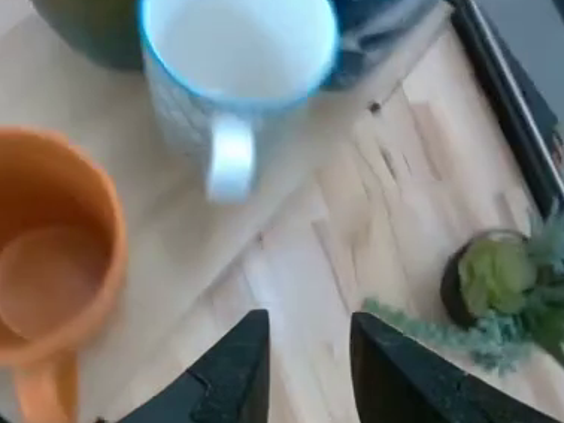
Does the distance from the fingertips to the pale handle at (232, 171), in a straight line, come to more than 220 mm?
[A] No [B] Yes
A
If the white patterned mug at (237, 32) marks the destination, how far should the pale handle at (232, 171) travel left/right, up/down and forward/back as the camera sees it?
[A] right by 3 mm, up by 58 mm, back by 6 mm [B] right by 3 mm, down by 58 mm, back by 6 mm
A
